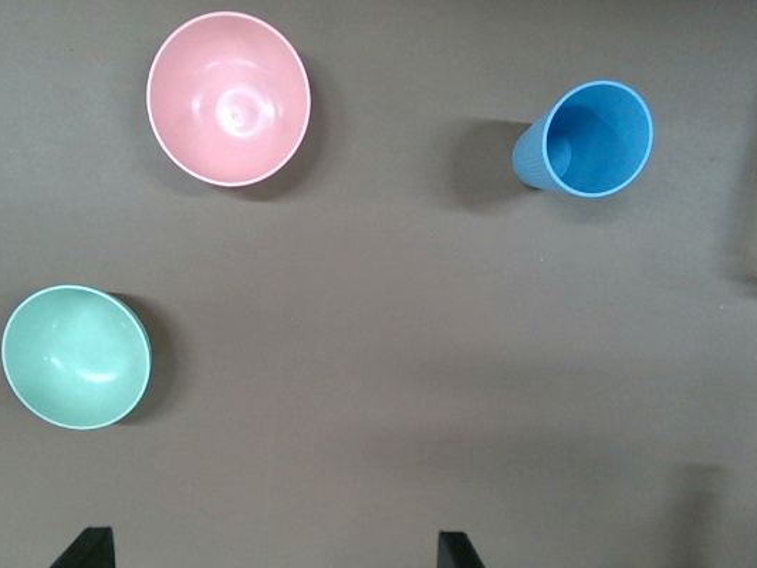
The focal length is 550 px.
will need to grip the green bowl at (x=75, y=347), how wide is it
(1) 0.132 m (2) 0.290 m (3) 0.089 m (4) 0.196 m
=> (1)
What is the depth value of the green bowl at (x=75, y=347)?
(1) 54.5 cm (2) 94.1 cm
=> (1)
